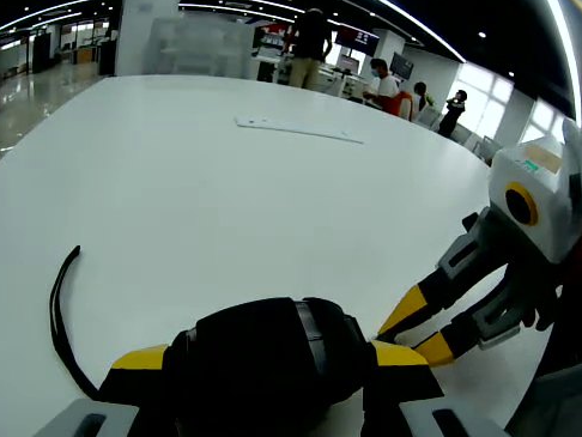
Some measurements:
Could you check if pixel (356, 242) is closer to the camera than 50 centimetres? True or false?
True

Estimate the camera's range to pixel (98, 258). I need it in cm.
About 16.0 centimetres.

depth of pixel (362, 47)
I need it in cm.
The depth is 424.8 centimetres.

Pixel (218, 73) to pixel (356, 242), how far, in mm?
That's roughly 1030 millimetres.

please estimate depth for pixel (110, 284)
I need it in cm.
14.8 centimetres from the camera.

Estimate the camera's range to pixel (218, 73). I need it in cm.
About 95.2 centimetres from the camera.

